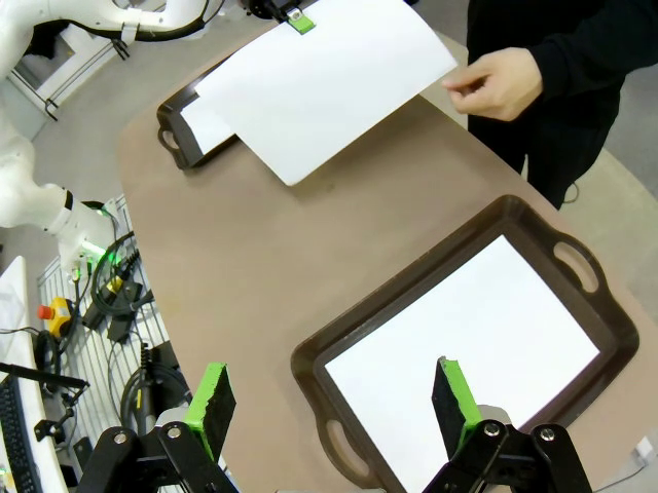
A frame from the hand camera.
how far past the white sheet at x=324, y=83 is the surface at x=306, y=214, depth-wise
Roughly is fine. Use a full sentence.
Answer: From the camera, the surface at x=306, y=214 is more distant than the white sheet at x=324, y=83 by 127 millimeters.
The surface at x=567, y=212 and the surface at x=627, y=403: which one is nearer to the camera? Use a full sentence.
Answer: In the comparison between the surface at x=567, y=212 and the surface at x=627, y=403, the closer to the camera is the surface at x=627, y=403.
How far does the surface at x=62, y=83 lie from the point of view of this shot? Roughly is fine. Use a full sentence.
Answer: The camera sees the surface at x=62, y=83 at a depth of 2941 millimeters.
What's the depth of the surface at x=116, y=341 in this frame? Roughly is fine. Use a full sentence.
Answer: The distance between the lens and the surface at x=116, y=341 is 747 millimeters.
